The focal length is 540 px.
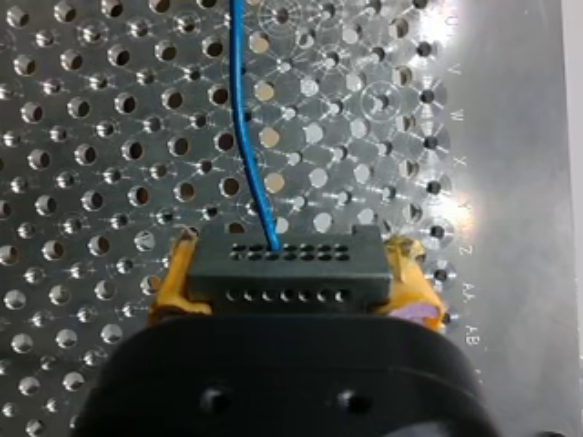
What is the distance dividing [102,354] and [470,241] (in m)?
0.174

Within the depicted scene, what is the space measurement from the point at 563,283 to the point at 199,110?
0.182m

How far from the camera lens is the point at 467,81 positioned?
9.52 inches

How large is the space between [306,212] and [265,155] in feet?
0.103

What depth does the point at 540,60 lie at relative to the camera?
0.796 ft

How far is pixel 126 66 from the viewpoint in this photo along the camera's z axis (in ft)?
0.772

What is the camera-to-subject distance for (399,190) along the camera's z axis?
9.64 inches

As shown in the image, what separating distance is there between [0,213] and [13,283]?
31 millimetres

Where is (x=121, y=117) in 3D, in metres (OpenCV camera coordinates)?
(-0.074, -0.044, 0.237)

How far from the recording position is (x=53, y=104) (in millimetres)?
235

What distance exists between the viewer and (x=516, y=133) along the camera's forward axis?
0.803 ft

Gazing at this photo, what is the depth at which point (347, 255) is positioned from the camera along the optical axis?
0.118 m

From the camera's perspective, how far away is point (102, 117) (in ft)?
0.777

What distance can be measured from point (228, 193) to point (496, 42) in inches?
5.31

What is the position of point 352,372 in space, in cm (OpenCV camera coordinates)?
(0.8, 2.1, 7.6)

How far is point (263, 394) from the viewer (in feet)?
0.239

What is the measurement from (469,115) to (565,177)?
5.2cm

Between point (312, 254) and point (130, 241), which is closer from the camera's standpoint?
point (312, 254)

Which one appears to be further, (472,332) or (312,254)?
(472,332)

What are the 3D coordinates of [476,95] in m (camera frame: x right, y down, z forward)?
(0.082, -0.054, 0.243)
